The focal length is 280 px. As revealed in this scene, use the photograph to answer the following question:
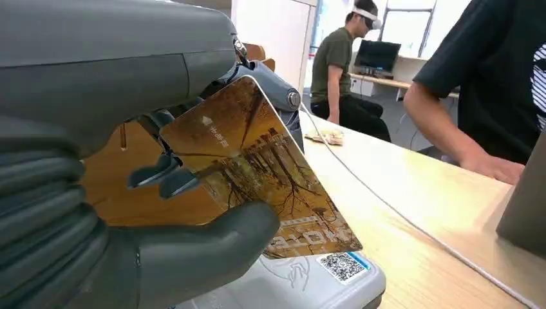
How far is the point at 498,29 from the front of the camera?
0.580 m

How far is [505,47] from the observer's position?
1.915 ft

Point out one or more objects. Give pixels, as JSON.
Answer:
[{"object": "card", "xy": [257, 174]}, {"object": "grey sensor", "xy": [302, 283]}]

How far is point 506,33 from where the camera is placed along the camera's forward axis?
1.906 feet

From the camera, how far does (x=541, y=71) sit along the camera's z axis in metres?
0.552
